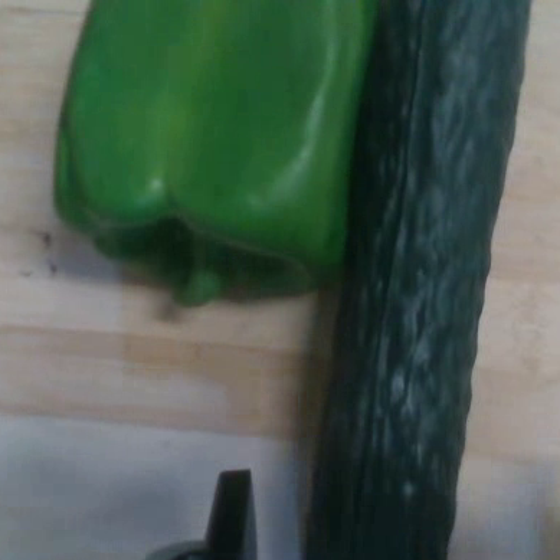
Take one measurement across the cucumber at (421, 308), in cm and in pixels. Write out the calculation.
Actual size: about 3.2 cm
Edge pixels: (340, 296), (480, 317)
Size in the image = sqrt((480 - 340)^2 + (317 - 296)^2) = 142 px
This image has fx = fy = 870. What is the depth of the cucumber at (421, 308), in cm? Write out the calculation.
Distance = focal length * actual size / size in the image = 870 * 3.2 / 142 = 19.6 cm
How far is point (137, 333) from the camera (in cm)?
23.1
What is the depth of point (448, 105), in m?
0.190
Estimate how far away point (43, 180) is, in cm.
23.6
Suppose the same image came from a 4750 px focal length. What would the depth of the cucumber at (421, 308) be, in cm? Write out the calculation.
Distance = focal length * actual size / size in the image = 4750 * 3.2 / 142 = 107.0 cm
